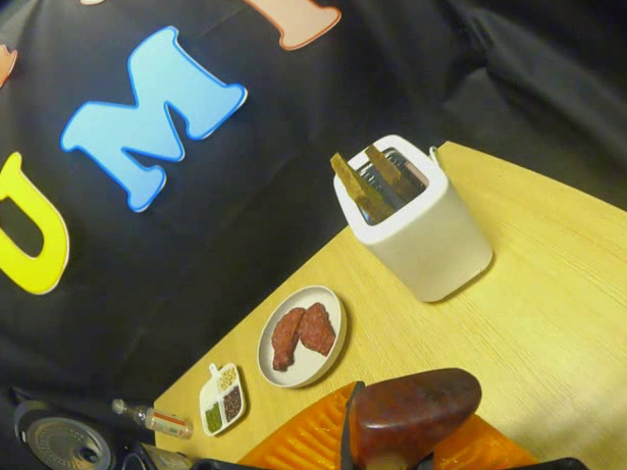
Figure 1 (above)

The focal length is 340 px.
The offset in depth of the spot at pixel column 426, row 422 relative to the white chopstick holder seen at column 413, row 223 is -0.245 m.
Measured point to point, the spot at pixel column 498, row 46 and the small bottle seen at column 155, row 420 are 1.263 m apart.
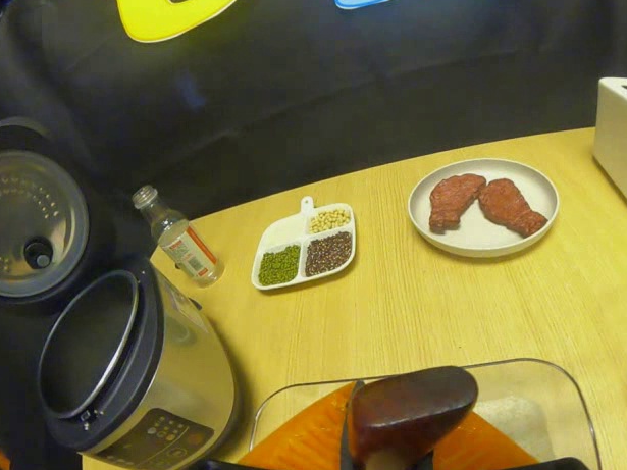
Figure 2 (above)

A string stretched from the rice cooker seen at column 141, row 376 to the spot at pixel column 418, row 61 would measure 0.660 m.
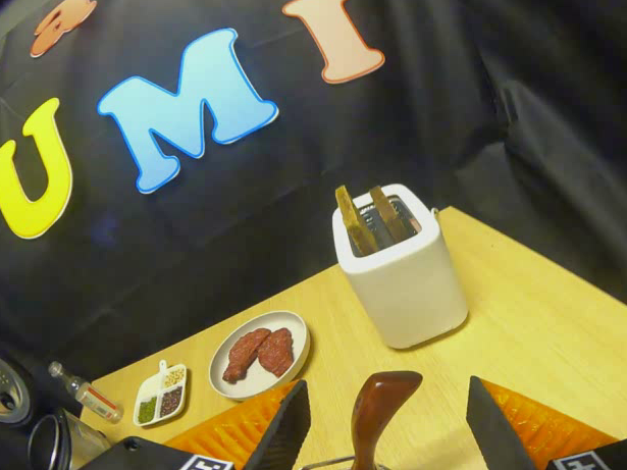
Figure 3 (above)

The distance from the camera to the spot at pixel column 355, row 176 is 0.765 m.
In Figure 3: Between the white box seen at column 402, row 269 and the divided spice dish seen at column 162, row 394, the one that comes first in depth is the white box.
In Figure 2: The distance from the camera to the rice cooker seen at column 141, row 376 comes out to 0.200 m.
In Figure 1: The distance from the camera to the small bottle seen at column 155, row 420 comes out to 0.552 m.
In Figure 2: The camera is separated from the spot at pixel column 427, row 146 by 0.625 m.
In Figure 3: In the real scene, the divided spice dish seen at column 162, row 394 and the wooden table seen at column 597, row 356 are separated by 0.706 m, point to point.
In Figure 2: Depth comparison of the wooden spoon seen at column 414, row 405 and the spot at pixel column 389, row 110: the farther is the spot at pixel column 389, row 110.
